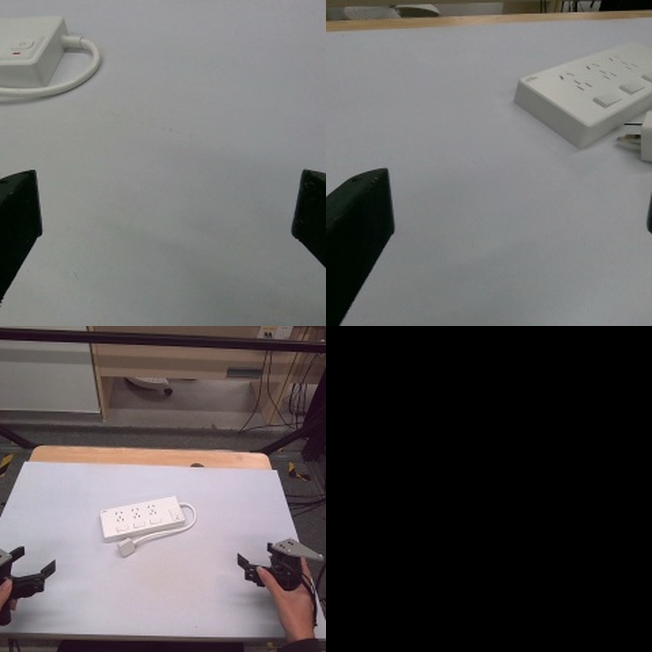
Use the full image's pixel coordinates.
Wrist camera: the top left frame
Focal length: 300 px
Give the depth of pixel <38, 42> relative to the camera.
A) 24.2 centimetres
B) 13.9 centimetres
A) 24.2 centimetres
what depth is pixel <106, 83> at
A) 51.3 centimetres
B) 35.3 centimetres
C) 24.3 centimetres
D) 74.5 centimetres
C) 24.3 centimetres
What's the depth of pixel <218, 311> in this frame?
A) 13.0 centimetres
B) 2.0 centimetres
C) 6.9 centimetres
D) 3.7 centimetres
A) 13.0 centimetres
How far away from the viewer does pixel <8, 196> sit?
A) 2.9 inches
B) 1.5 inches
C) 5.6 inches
A) 2.9 inches
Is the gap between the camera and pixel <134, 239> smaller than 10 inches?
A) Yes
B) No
A) Yes
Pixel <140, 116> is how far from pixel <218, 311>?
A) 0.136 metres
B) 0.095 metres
A) 0.136 metres
